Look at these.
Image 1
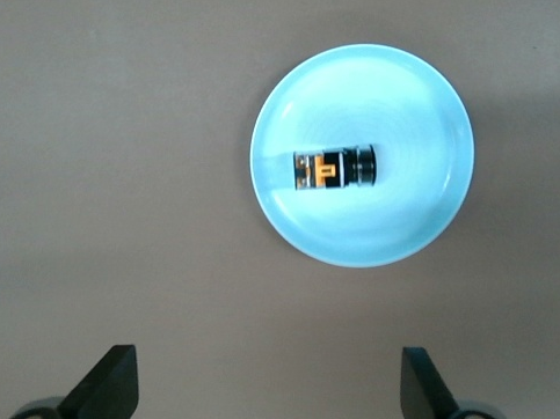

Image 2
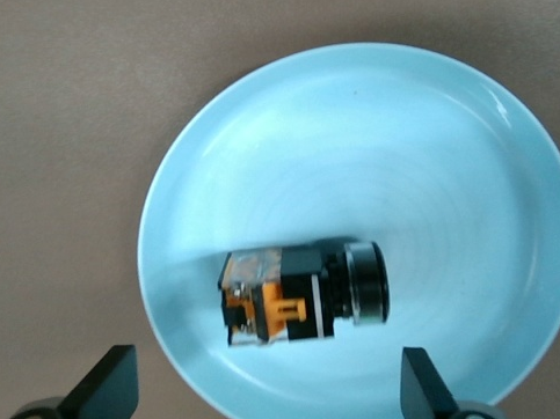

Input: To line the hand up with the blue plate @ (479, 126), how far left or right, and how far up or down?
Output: You'd go 8.5 cm right and 9.1 cm up.
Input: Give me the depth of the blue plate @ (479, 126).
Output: Maybe 18.4 cm.
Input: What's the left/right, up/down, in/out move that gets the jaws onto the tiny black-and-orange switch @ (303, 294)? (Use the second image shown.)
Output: The fingertips need to go 1.3 cm right, 2.6 cm up and 0.9 cm forward.
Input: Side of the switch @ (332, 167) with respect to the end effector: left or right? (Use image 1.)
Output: Right, judging by the image.
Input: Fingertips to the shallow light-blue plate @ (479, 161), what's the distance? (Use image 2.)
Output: 12.1 cm away.
